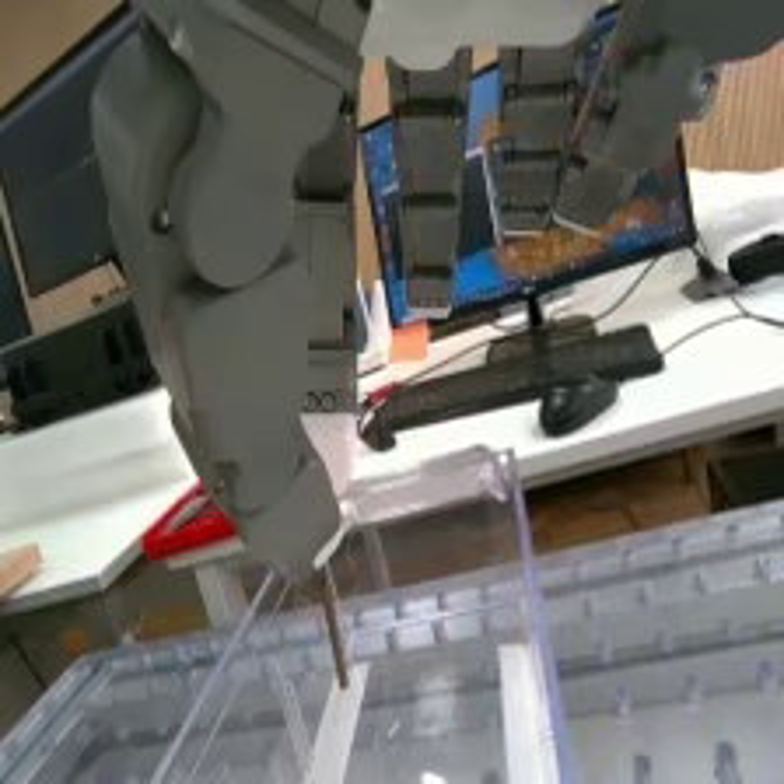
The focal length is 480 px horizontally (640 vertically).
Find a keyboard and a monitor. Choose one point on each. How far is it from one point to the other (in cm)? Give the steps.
Keyboard: at (516, 372), depth ≈ 76.3 cm
Monitor: at (50, 176), depth ≈ 109.0 cm
Offset across the image ≈ 104.3 cm
Depth offset = 109.0 − 76.3 = 32.7 cm
Distance = √(offset across the image² + depth offset²) = √(104.3² + 32.7²) = 109.3 cm
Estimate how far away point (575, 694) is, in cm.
18.9
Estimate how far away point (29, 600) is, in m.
0.664
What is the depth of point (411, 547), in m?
0.253
